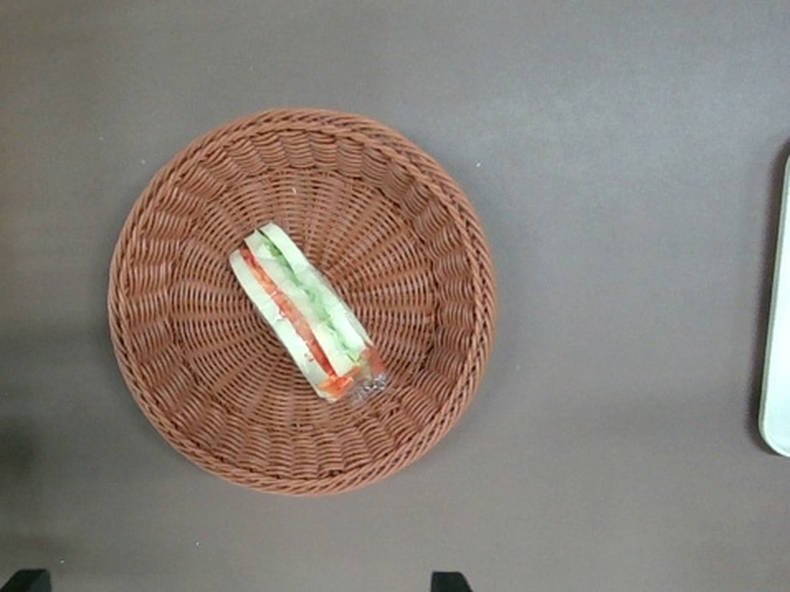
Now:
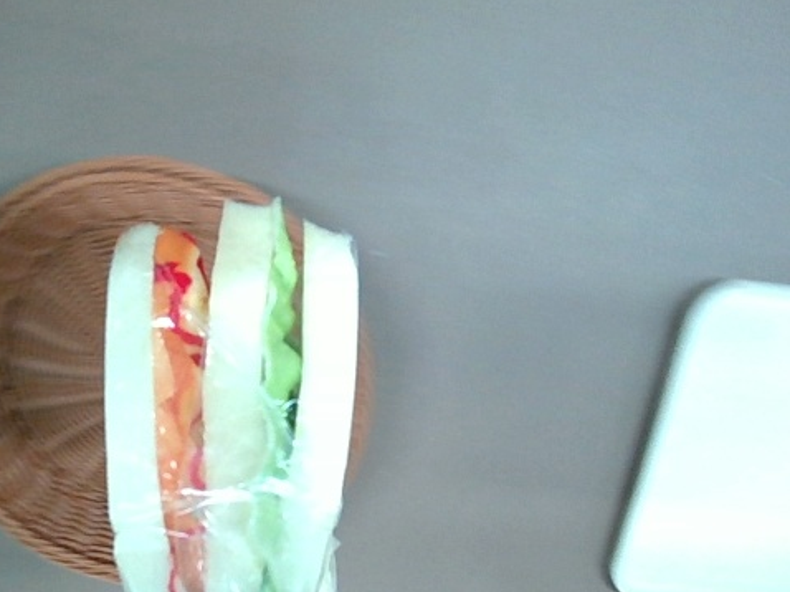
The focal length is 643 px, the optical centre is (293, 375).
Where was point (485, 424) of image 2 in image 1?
[605, 303]
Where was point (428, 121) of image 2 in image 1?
[506, 36]
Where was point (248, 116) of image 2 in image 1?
[348, 66]
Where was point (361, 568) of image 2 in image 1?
[510, 462]
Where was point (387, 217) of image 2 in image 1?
[482, 129]
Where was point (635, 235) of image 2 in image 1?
[719, 97]
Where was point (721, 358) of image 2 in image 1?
out of view
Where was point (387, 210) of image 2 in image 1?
[481, 123]
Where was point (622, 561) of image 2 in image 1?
[769, 417]
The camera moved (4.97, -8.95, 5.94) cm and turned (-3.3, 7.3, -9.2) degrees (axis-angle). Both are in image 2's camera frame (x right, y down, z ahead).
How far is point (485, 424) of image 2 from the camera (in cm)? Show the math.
Match in image 1: (605, 303)
Lens distortion: small
Corrected for the turn = (605, 303) rotated by (3.3, -7.3, 9.2) degrees = (521, 312)
Disparity in y = 312 - 424 = -112 px
Pixels from centre = 312 - 375 = -63 px
Depth = (focal length × move down - pixels from centre × move ahead) / disparity = (643 × (-8.95) - (-63) × 5.94) / (-112) = (-5754.85 - (-374.22)) / (-112) = -5380.63 / (-112) = 48.0 cm
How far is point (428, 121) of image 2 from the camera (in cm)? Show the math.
Match in image 1: (506, 36)
Lens distortion: small
Corrected for the turn = (506, 36) rotated by (3.3, -7.3, 9.2) degrees = (477, 34)
Disparity in y = 34 - 121 = -87 px
Pixels from centre = 34 - 375 = -341 px
Depth = (focal length × move down - pixels from centre × move ahead) / disparity = (643 × (-8.95) - (-341) × 5.94) / (-87) = (-5754.85 - (-2025.54)) / (-87) = -3729.31 / (-87) = 42.9 cm
